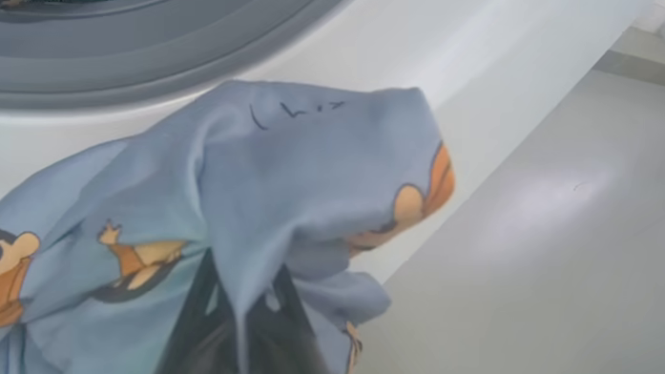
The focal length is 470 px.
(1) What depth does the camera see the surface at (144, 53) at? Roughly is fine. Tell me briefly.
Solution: Roughly 7 inches from the viewpoint.
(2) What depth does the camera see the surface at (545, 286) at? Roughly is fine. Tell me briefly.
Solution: Roughly 29 inches from the viewpoint.
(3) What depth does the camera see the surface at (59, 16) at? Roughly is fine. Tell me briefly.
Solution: Roughly 8 inches from the viewpoint.
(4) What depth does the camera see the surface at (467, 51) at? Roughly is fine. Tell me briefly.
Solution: Roughly 9 inches from the viewpoint.
